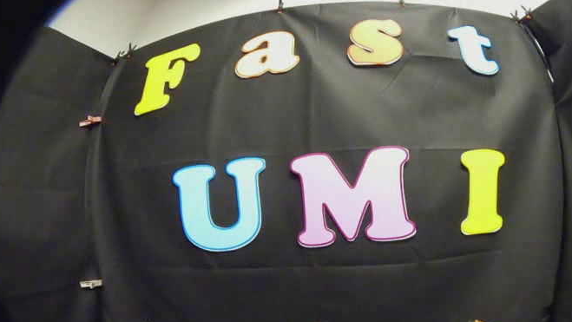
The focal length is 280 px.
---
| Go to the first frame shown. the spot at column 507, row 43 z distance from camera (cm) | 82.2 |
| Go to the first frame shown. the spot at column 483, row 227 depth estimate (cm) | 69.9 |
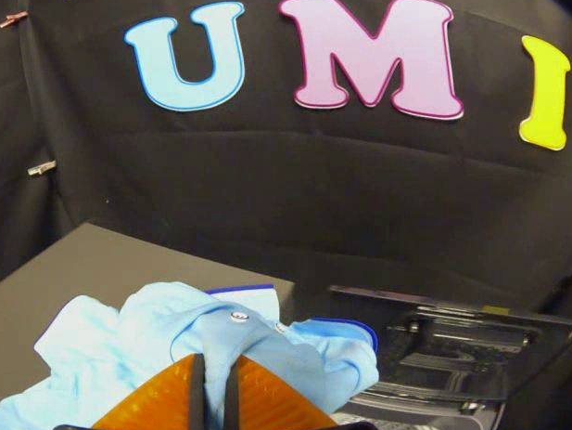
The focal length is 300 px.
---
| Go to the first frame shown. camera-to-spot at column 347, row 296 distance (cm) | 75.4 |
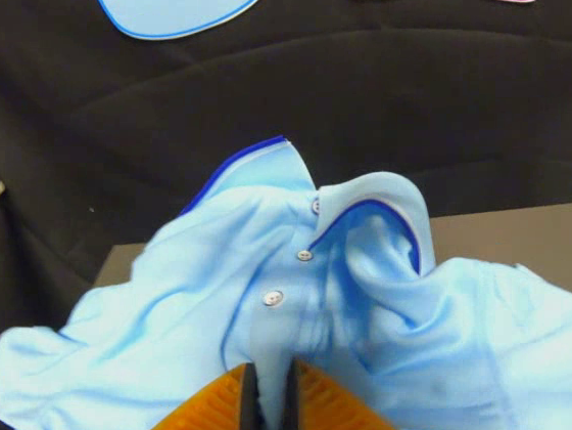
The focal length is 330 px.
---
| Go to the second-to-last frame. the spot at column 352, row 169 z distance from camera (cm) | 69.8 |
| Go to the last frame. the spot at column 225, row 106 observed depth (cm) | 58.5 |
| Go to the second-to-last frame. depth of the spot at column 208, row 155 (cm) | 76.6 |
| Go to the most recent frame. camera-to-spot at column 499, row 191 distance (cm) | 73.7 |
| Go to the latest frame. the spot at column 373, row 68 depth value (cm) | 53.1 |
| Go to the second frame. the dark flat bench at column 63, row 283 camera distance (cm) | 30.9 |
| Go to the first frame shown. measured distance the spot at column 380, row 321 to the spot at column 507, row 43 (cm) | 136.4 |
